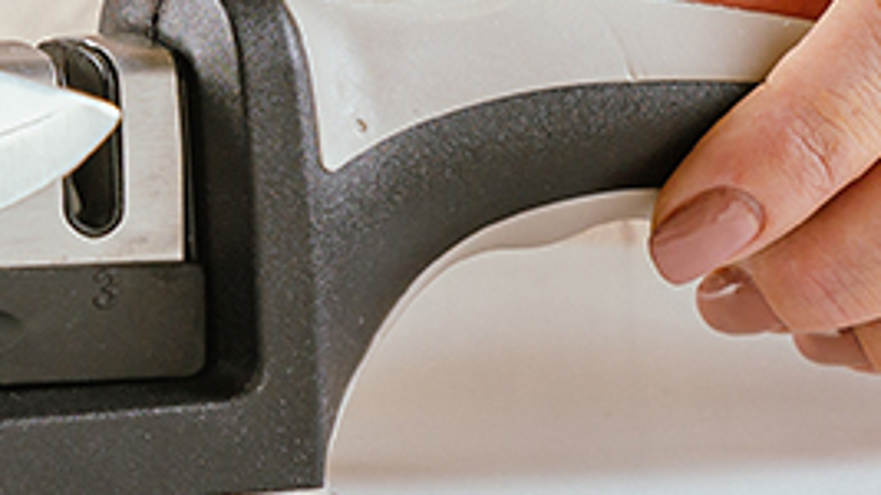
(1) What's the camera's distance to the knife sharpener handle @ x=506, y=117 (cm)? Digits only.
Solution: 71.2
